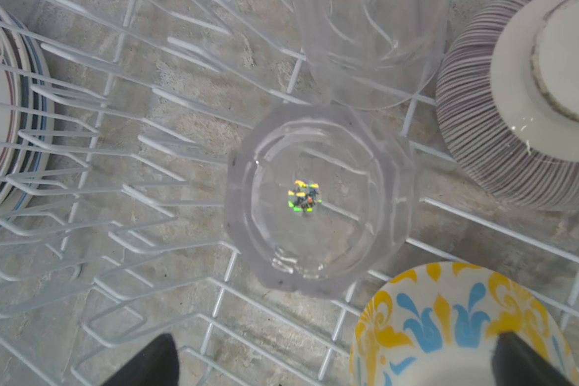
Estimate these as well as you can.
The off-center distance of the inverted floral bowl at x=421, y=329 from the gripper centerline is 1.6 in to the right.
The along-axis distance from the fingertips to the inverted floral bowl at x=421, y=329 works out to 1.8 in.
